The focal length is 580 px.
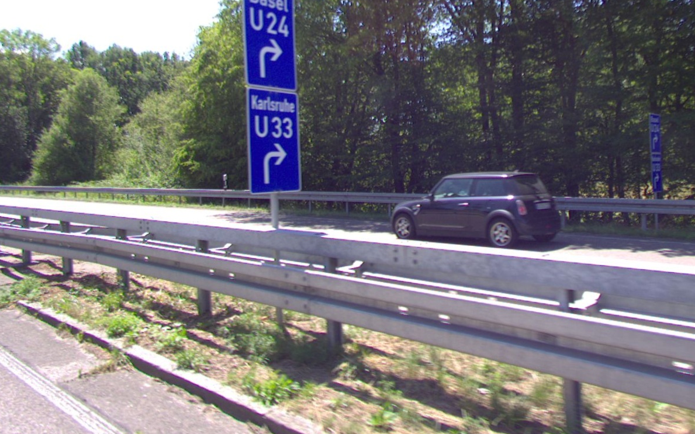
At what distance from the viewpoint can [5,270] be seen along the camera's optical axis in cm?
1000

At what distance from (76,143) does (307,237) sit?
44060 millimetres

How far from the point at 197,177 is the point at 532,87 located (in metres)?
19.2

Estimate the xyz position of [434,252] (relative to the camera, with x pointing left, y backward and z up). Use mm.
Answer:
(-1616, -10622, -635)

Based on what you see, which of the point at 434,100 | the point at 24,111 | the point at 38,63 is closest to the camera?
the point at 434,100

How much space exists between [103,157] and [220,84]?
2958 cm

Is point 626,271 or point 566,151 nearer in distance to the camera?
point 626,271

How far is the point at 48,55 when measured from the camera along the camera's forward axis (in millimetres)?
64410

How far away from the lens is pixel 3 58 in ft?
203

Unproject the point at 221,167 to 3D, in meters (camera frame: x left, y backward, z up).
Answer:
(5.94, -29.08, 2.34)

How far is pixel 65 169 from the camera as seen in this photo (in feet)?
168

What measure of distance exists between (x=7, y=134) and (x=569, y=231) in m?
68.4

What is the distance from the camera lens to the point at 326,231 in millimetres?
15471

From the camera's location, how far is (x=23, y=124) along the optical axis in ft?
215

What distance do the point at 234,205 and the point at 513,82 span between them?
13.9 m

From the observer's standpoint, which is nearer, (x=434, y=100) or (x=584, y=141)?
(x=584, y=141)

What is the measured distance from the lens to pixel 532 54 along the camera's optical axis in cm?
1665

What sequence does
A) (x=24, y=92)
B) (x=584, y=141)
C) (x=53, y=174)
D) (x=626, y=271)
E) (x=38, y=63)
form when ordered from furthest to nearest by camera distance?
(x=24, y=92)
(x=38, y=63)
(x=53, y=174)
(x=584, y=141)
(x=626, y=271)

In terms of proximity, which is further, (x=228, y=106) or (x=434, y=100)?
(x=228, y=106)

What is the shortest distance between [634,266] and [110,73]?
85.7m

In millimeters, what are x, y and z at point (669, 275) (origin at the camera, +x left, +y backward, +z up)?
(-4406, -7574, -800)

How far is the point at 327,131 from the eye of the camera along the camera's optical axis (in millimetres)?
26861

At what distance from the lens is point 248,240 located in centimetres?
1355
